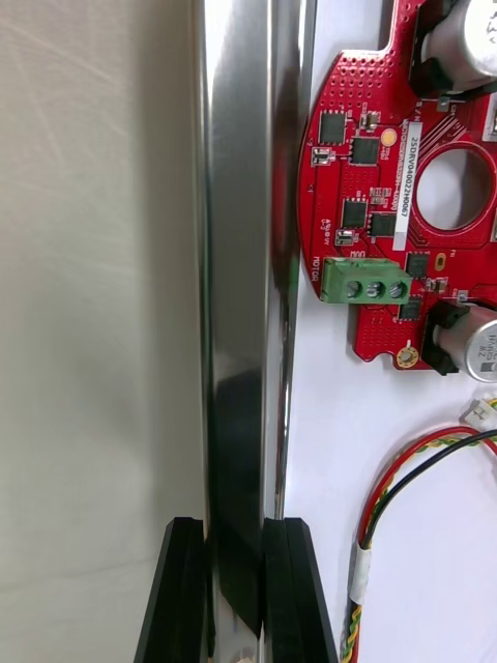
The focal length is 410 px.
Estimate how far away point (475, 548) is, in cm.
16.5
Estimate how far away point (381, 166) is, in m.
0.101
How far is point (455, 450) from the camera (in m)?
0.142
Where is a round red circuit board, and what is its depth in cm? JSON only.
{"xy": [383, 197], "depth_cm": 10.3}
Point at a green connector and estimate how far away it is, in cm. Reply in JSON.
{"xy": [367, 281], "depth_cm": 10.5}
